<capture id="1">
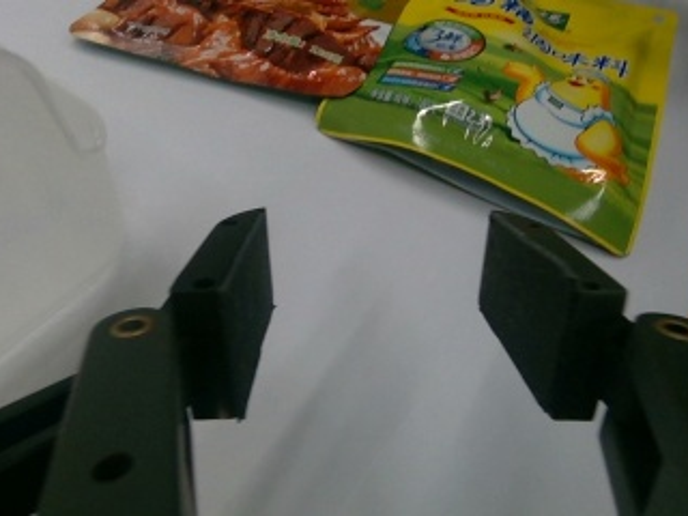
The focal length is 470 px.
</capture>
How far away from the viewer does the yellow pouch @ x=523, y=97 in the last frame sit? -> I'd say 0.213 m.
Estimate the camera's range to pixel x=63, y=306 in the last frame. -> About 0.154 m.
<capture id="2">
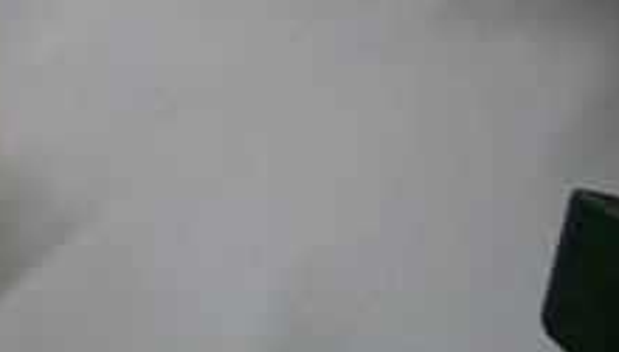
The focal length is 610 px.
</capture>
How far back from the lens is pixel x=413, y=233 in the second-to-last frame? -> Close to 0.196 m.
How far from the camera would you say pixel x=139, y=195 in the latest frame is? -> 0.197 m or so.
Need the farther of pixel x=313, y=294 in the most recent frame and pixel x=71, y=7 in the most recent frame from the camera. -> Pixel x=71, y=7 in the most recent frame is deeper.
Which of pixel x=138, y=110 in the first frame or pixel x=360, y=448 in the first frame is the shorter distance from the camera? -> pixel x=360, y=448 in the first frame
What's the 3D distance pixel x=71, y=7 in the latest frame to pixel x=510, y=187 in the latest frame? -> Just about 0.199 m.
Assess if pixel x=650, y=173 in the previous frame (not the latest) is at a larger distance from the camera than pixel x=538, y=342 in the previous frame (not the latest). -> Yes.
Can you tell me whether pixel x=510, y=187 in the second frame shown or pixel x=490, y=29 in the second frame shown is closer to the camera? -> The closer one is pixel x=510, y=187 in the second frame shown.
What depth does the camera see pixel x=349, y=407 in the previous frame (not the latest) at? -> Looks like 0.151 m.
